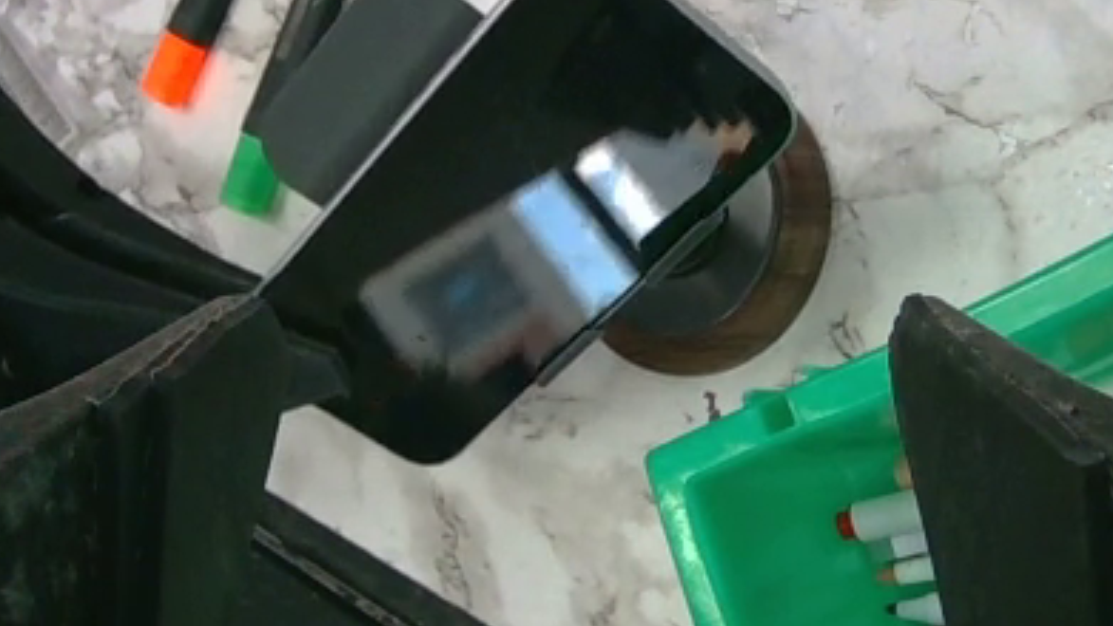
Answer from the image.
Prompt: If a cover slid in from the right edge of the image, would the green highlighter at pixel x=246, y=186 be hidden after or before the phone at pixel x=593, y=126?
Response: after

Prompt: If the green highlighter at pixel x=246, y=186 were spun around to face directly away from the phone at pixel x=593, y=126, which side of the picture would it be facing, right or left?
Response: left

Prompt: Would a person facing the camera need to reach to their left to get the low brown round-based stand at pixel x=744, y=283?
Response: yes

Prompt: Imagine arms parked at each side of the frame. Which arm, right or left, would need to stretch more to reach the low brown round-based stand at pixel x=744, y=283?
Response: left

